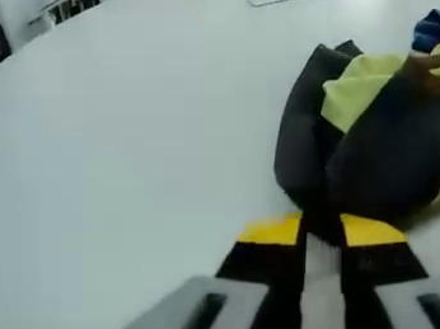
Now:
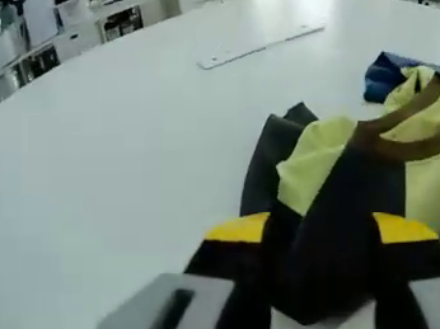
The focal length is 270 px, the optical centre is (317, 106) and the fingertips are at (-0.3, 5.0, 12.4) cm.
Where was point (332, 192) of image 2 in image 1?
[377, 115]
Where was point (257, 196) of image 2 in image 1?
[299, 118]
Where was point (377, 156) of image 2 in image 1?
[422, 90]
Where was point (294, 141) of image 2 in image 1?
[341, 69]
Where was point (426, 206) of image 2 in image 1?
out of view
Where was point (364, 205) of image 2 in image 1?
[407, 133]
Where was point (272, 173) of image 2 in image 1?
[317, 93]
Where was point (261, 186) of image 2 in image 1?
[303, 110]
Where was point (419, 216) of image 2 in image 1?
out of view
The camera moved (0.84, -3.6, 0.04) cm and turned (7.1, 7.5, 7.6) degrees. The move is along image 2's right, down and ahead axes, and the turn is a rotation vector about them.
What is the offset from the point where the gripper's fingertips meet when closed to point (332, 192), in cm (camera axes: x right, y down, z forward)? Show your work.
In image 1: (377, 115)
Lens distortion: too large to triangulate
Estimated depth ~ 18.3 cm
Right of the camera ~ 1.1 cm
Down from the camera ~ 6.1 cm
From the fingertips = (right, down, depth) - fingertips = (1.1, 6.1, 18.3) - (-0.3, 5.0, 12.4) = (1.4, 1.1, 5.9) cm
If I closed now, would that point be between the fingertips? no
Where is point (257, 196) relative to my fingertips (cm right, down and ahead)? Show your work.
In image 1: (299, 118)
Lens distortion: too large to triangulate
Estimated depth ~ 20.8 cm
Right of the camera ~ -4.9 cm
Down from the camera ~ 7.3 cm
From the fingertips = (right, down, depth) - fingertips = (-4.9, 7.3, 20.8) - (-0.3, 5.0, 12.4) = (-4.6, 2.3, 8.4) cm
If I closed now, would that point be between the fingertips? no
